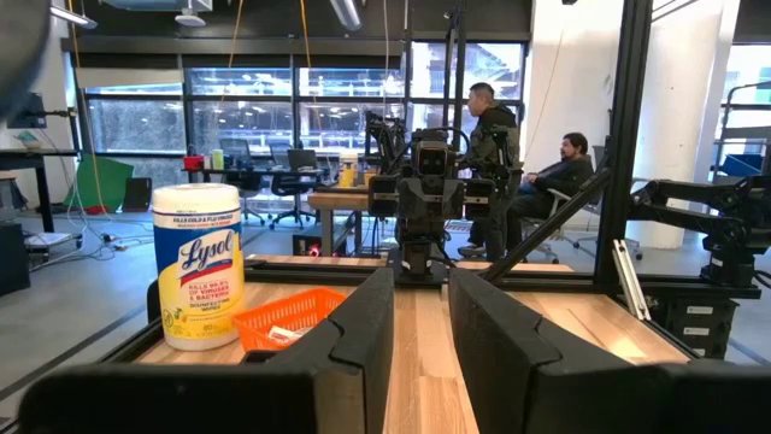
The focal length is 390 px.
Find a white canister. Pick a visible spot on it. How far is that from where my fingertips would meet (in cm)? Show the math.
Where the fingertips would meet: at (424, 289), depth: about 11.0 cm
White canister: at (196, 209), depth: about 49.3 cm
Ahead = object depth - fingertip depth = 49.3 - 11.0 = 38.3 cm
Right of the fingertips: about -25.2 cm
Down from the fingertips: about -3.4 cm
Distance = sqrt(ahead^2 + right^2 + down^2) = sqrt(38.3^2 + (-25.2)^2 + (-3.4)^2) = 46.0 cm
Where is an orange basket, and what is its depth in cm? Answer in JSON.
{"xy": [295, 312], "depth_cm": 57.3}
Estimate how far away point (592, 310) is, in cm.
67.9
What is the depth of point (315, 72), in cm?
459.9
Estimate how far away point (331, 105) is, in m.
4.648
